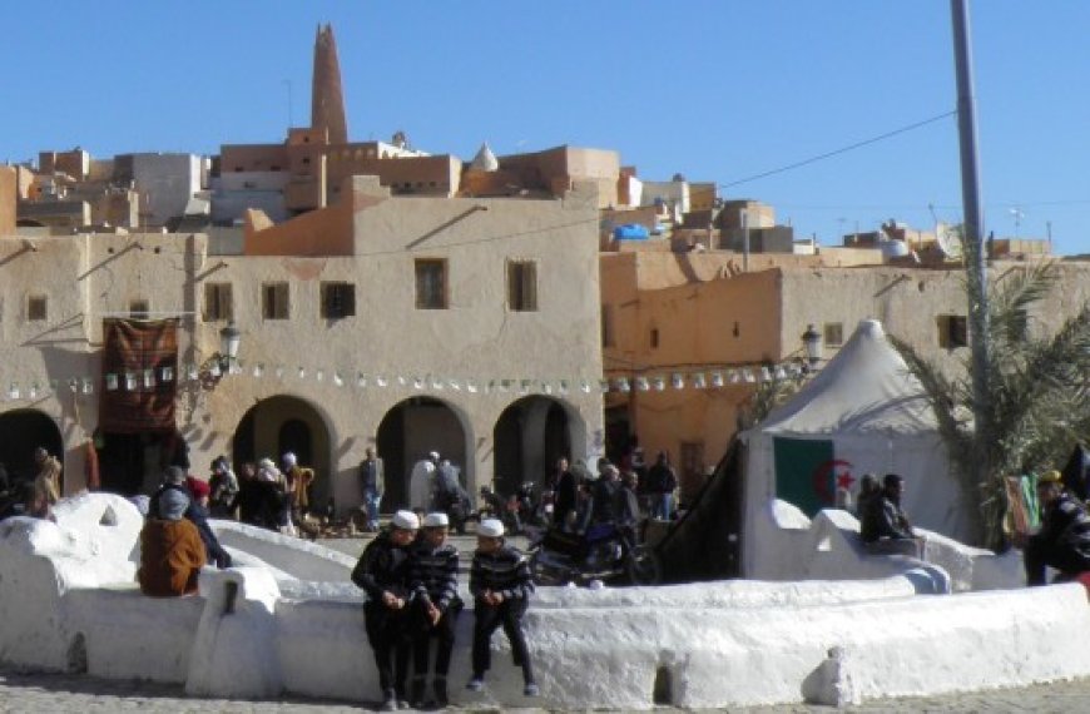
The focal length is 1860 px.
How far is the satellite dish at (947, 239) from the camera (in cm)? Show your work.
Edges: (943, 222), (953, 260)
Actual span ~ 39.5 cm
Apparent span = sqrt((953 - 943)**2 + (260 - 222)**2) = 39 px
Depth = focal length * actual span / apparent span = 1860 * 39.5 / 39 = 1883.8 cm
